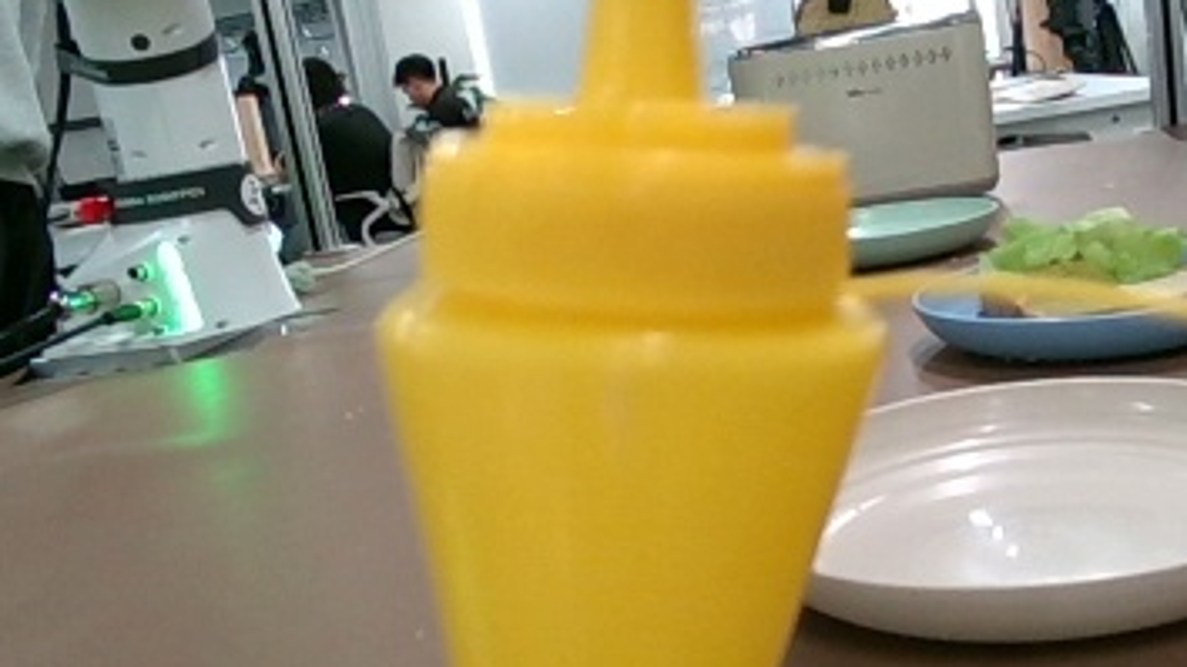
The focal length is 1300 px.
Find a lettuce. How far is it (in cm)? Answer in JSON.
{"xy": [1108, 249], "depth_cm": 67.5}
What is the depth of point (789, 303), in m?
0.099
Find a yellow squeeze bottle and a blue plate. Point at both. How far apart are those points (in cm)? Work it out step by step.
Yellow squeeze bottle: pixel (632, 360), depth ≈ 9.4 cm
Blue plate: pixel (1088, 336), depth ≈ 61.2 cm
Offset in the image plane ≈ 18.2 cm
Depth offset = 61.2 - 9.4 = 51.8 cm
Straight-line distance = √(offset in the image plane² + depth offset²) = √(18.2² + 51.8²) = 54.9 cm
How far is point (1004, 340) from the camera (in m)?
0.634
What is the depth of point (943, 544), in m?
0.416
